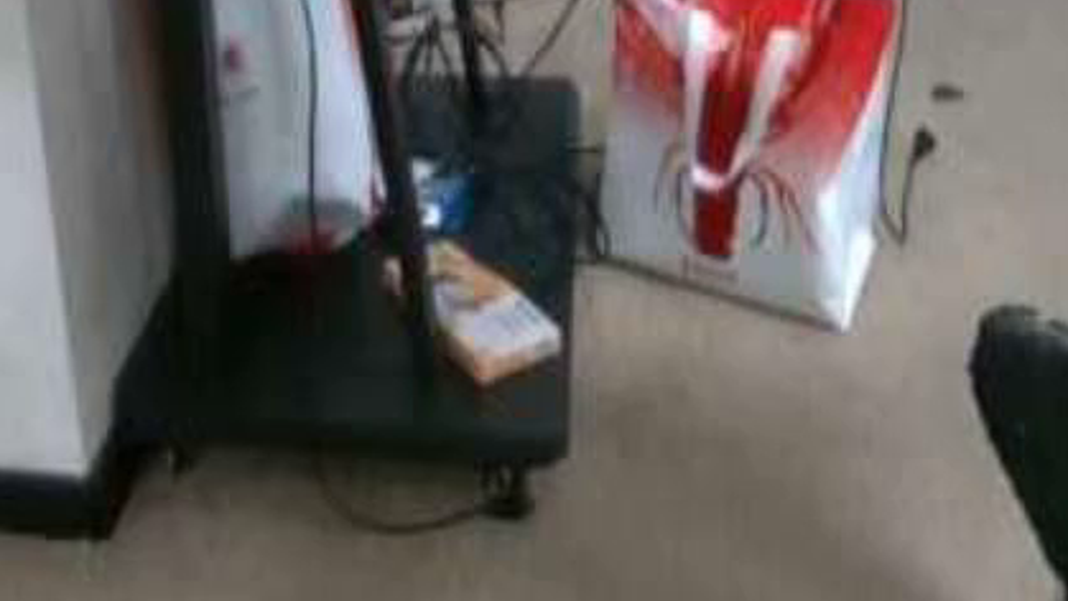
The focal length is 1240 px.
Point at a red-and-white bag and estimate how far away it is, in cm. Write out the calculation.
Location: (755, 11)
Endpoints: (614, 94), (883, 125)
Apparent span = sqrt((883 - 614)**2 + (125 - 94)**2) = 271 px
True span ~ 26.8 cm
Distance from the camera = focal length * true span / apparent span = 1240 * 26.8 / 271 = 122.6 cm
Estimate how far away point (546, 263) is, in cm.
122.9
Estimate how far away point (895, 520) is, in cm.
106.0
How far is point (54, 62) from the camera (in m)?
0.96
